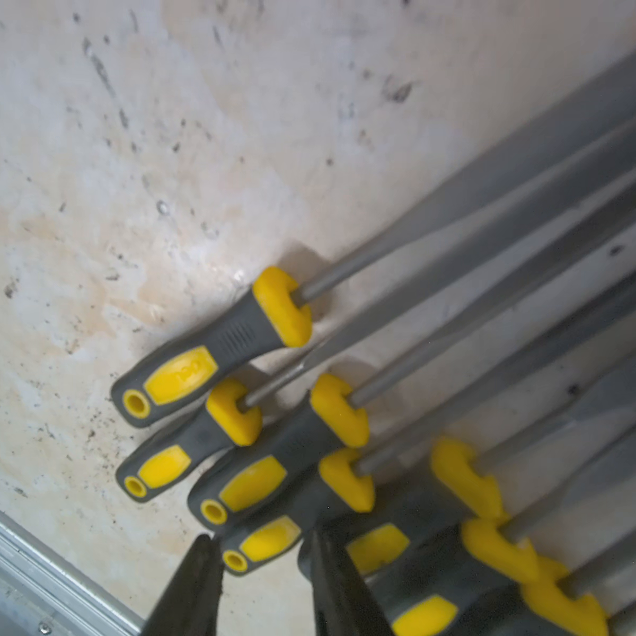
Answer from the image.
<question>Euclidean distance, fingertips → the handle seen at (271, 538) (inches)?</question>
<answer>0.3 in</answer>
